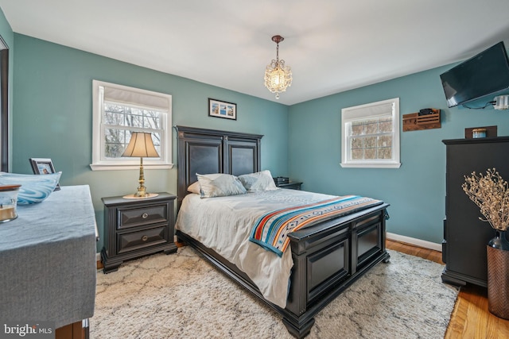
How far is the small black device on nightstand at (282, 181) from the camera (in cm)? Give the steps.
Edges: (274, 182), (289, 179)
Physical size ≈ 31.9 cm
Size in the image = sqrt((289 - 274)^2 + (182 - 179)^2) = 15 px
Focal length ≈ 220 px
Distance from the camera = focal length * physical size / size in the image = 220 * 31.9 / 15 = 467.9 cm
